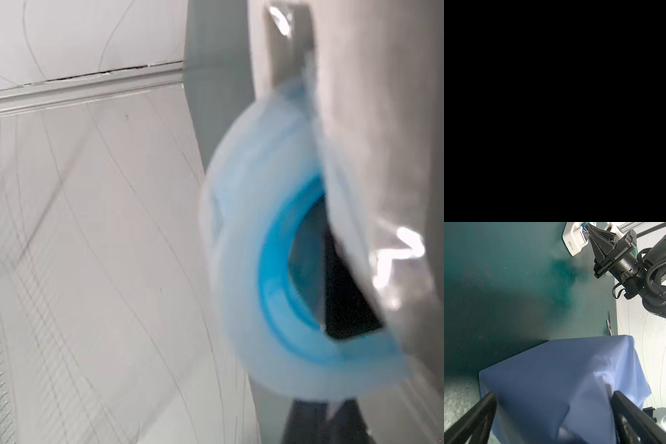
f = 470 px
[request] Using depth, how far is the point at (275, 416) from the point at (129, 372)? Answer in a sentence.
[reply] A straight line from the point at (275, 416) to the point at (129, 372) would be 297 mm long.
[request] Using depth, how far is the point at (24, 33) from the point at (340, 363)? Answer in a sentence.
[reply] A straight line from the point at (24, 33) to the point at (340, 363) would be 644 mm long.
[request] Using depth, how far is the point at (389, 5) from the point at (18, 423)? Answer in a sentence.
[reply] A straight line from the point at (389, 5) to the point at (18, 423) would be 871 mm long.
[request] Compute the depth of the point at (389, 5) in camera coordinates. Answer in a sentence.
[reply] The distance between the lens and the point at (389, 5) is 39 mm.
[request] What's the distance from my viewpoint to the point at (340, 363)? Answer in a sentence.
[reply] The distance between the lens and the point at (340, 363) is 74 mm.
